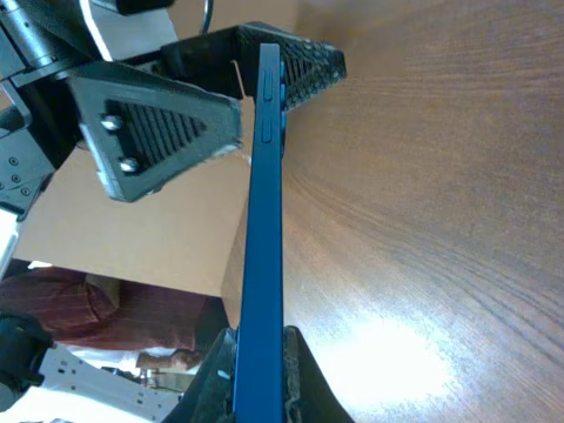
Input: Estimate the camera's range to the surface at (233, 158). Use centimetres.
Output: 101.5
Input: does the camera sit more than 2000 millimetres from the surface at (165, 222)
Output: no
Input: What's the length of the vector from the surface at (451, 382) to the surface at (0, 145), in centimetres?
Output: 38.4
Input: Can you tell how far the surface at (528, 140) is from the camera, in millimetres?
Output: 299
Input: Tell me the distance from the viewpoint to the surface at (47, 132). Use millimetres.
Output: 258
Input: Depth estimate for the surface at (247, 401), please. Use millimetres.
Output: 65
